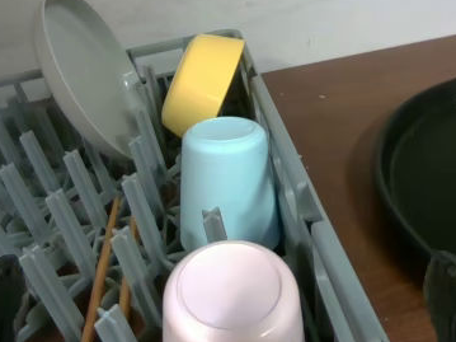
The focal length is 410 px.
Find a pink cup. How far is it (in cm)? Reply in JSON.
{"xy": [230, 300], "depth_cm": 17.1}
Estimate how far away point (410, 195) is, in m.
0.343
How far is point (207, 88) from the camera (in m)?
0.359
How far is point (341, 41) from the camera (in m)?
0.614
